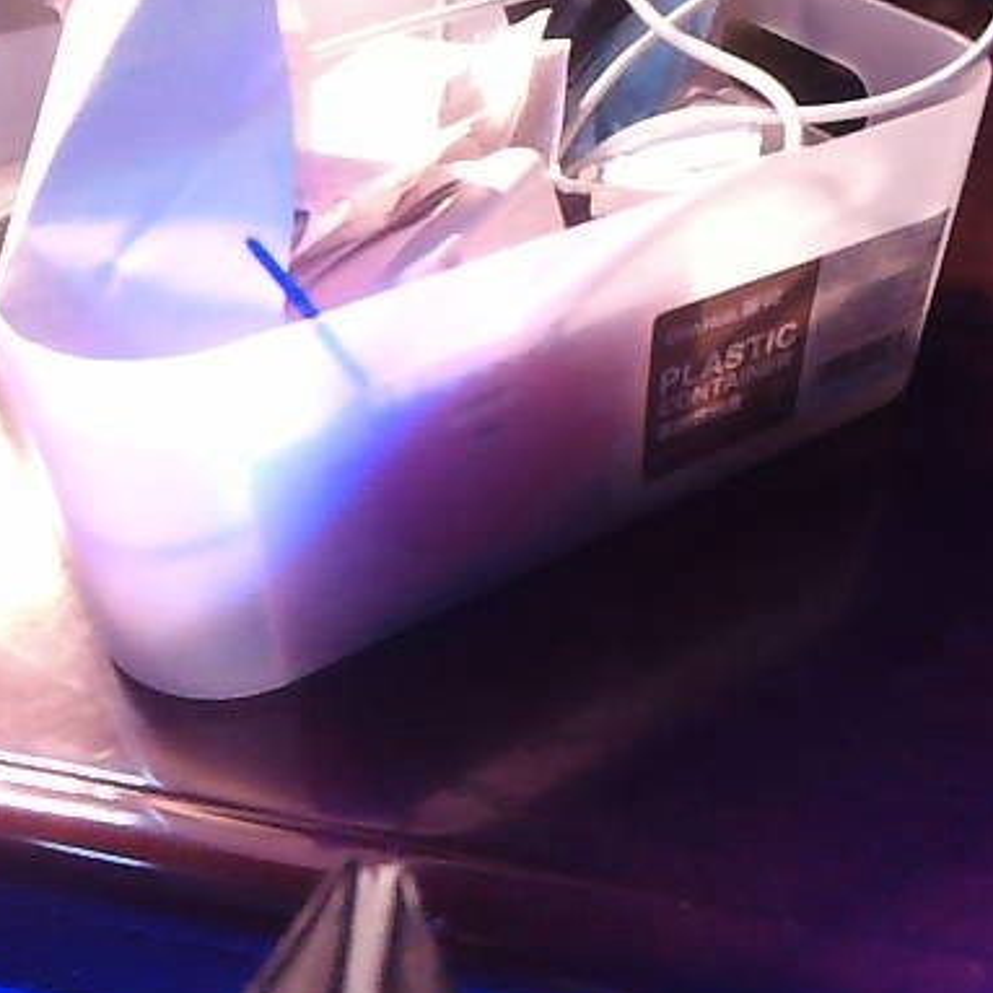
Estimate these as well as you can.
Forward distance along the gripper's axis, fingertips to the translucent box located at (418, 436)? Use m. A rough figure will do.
0.12 meters.
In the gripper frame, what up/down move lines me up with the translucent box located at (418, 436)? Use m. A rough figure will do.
0.03 meters down.
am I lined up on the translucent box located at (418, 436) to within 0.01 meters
No.
